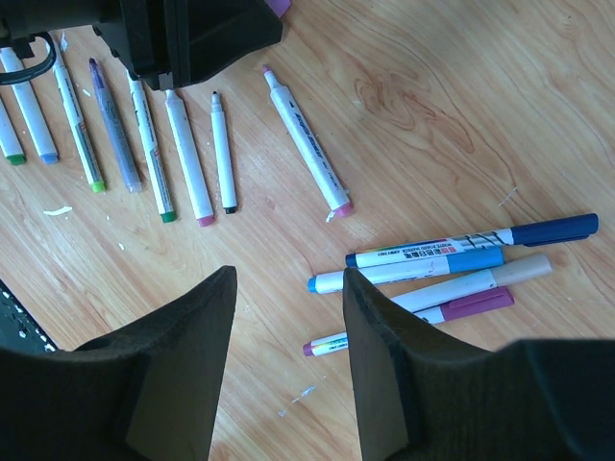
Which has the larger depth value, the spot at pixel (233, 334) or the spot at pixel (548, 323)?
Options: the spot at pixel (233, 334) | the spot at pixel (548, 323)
the spot at pixel (233, 334)
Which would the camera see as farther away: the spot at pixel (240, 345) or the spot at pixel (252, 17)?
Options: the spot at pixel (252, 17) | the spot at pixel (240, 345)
the spot at pixel (240, 345)
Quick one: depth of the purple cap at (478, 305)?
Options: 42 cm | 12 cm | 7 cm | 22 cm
22 cm
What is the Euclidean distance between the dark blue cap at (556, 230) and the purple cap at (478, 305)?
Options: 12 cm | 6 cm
6 cm
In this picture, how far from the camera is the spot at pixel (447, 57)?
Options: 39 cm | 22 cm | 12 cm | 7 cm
22 cm
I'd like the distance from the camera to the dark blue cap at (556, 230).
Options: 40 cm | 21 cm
21 cm
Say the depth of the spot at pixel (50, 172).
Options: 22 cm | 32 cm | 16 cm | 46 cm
32 cm
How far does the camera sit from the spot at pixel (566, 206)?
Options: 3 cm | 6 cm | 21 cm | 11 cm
21 cm
